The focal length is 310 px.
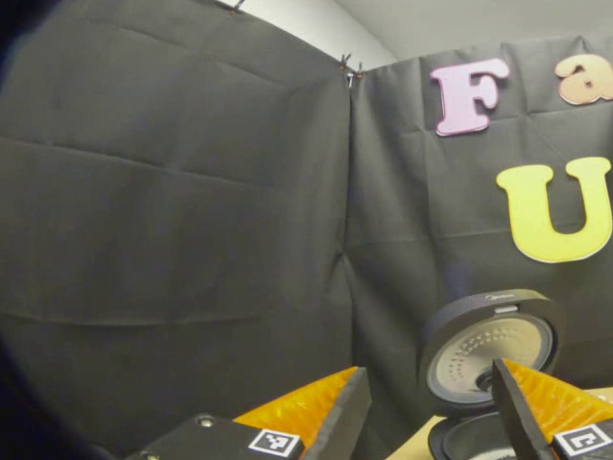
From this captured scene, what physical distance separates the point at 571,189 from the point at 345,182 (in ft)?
2.613

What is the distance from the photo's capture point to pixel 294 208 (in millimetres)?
1000

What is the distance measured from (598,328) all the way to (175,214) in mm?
1176

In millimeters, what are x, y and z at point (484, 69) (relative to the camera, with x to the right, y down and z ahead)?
(616, -706, 866)

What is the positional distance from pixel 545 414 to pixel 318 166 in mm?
1081

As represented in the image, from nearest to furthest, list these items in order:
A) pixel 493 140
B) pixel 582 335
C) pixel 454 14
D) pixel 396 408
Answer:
pixel 582 335 < pixel 493 140 < pixel 396 408 < pixel 454 14

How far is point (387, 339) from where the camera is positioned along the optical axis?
94.4 cm

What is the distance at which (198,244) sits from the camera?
771mm

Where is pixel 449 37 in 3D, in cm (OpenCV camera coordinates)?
(114.6, -208.1, 213.3)

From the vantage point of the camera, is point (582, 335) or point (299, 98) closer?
point (582, 335)

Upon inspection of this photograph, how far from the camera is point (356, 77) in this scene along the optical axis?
1294 mm

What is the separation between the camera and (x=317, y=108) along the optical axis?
1144mm

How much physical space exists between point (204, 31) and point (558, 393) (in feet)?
3.935

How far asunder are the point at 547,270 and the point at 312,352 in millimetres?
760

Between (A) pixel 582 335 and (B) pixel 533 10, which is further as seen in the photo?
(B) pixel 533 10

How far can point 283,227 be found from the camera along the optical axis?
95.9 centimetres

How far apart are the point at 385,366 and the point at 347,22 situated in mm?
2887

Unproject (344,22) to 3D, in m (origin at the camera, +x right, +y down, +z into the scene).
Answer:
(0.127, -2.044, 2.145)

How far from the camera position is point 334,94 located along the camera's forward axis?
1.229 meters

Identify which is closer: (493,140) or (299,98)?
(493,140)

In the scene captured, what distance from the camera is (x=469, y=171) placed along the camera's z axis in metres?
0.846

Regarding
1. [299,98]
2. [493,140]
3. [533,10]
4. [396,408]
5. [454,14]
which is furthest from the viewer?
[454,14]

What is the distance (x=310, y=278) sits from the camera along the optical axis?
0.981 metres
